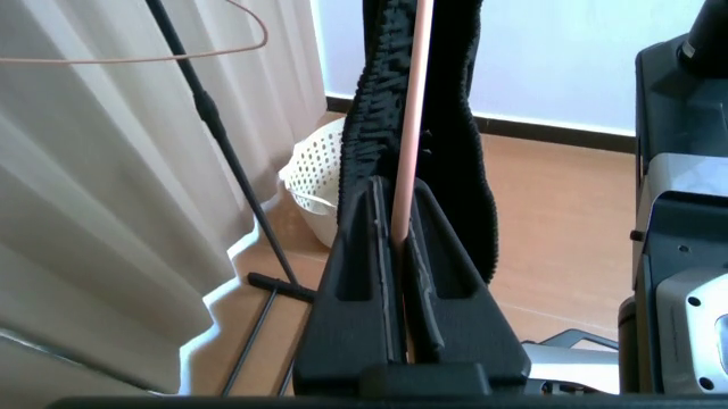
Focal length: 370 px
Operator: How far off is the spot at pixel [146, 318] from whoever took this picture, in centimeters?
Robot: 103.8 cm.
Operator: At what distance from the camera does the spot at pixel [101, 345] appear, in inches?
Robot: 34.7 in.
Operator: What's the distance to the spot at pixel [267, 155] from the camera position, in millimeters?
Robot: 1446 mm.
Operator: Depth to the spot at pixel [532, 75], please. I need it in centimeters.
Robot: 146.8 cm.
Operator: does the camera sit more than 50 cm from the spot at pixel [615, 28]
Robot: Yes.
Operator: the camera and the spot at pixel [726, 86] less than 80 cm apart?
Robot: Yes.
